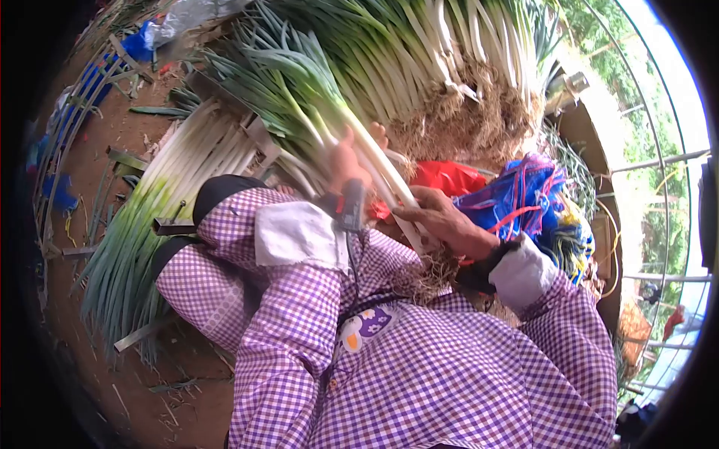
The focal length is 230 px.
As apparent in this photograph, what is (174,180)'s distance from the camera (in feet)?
1.549

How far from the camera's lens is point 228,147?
0.519 metres

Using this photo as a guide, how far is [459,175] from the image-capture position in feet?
2.612

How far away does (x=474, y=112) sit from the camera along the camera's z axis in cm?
55.7

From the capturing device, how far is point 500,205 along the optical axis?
0.599 m

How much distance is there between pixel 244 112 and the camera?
0.505 metres

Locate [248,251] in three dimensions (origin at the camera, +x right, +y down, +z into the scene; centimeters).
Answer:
(-16.2, 4.7, 28.3)

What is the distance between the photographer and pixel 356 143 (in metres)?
0.394

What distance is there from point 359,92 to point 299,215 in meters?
0.565

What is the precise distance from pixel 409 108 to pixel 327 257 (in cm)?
51.7

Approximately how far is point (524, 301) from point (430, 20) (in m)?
0.741

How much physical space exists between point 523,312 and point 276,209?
40.1 centimetres

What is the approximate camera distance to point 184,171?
47.9cm

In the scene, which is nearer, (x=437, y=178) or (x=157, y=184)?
(x=157, y=184)

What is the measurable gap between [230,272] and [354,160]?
0.888ft

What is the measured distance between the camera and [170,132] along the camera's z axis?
2.033 feet

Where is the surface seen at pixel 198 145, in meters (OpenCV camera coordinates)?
(-0.461, -0.195, 0.487)

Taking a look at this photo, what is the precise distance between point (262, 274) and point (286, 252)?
8.4 centimetres

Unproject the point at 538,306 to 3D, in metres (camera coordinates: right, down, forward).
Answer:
(0.266, 0.140, 0.263)
